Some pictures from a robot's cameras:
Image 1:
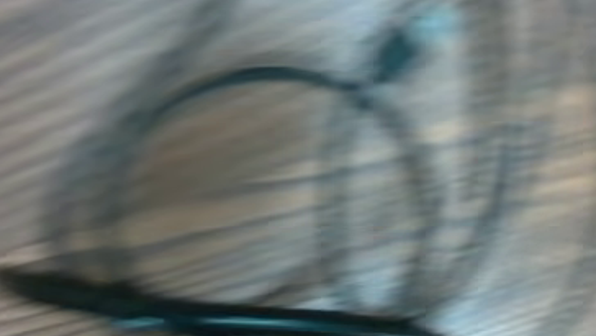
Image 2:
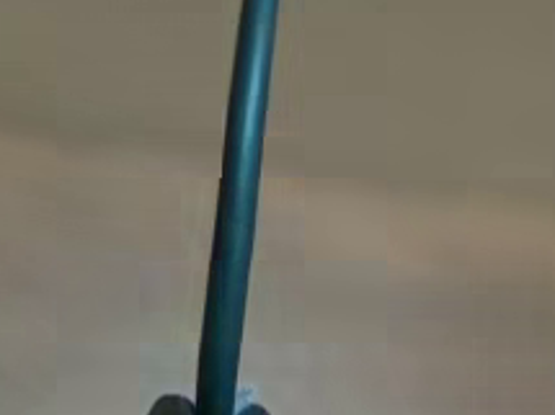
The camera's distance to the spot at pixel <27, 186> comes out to 51.5cm.
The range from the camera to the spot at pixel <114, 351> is 46.7cm.
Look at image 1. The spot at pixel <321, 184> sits 20.0cm from the camera.
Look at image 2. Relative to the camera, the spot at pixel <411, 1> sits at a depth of 51.5cm.
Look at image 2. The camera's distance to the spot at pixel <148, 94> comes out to 55.6cm.
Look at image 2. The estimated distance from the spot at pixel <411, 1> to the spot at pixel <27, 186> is 26.4cm.
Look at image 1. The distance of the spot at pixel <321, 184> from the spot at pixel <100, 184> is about 7.8cm.
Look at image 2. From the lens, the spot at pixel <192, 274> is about 51.3cm away.
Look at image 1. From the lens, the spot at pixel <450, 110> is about 19.5cm away.
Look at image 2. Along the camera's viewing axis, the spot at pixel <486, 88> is 58.1cm out.
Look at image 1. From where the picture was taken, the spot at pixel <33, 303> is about 20.7cm away.
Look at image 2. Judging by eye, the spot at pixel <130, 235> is 51.6cm from the camera.
